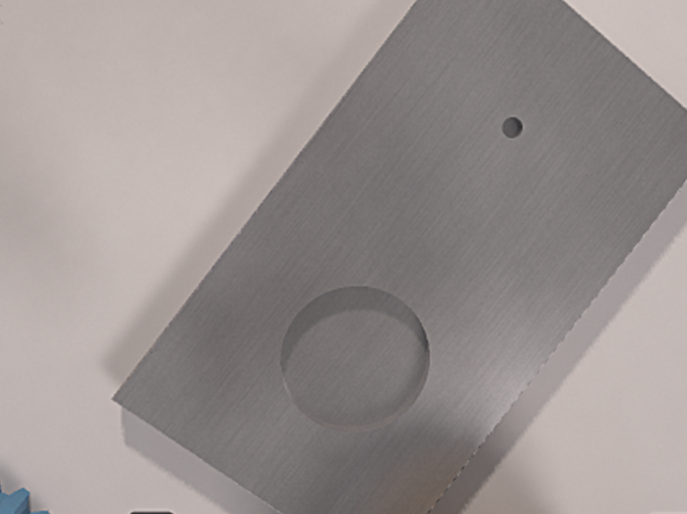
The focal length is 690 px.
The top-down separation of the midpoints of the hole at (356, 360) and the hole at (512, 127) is 2.9 in.
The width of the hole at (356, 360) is 1.6 in.
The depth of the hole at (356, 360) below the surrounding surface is 0.2 in.
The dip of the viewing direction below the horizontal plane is 82°.
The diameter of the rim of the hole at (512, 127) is 0.2 in.
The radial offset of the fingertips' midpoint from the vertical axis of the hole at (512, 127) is 3.6 in.
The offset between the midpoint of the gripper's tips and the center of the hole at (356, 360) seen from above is 0.9 in.
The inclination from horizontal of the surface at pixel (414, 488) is 0°.
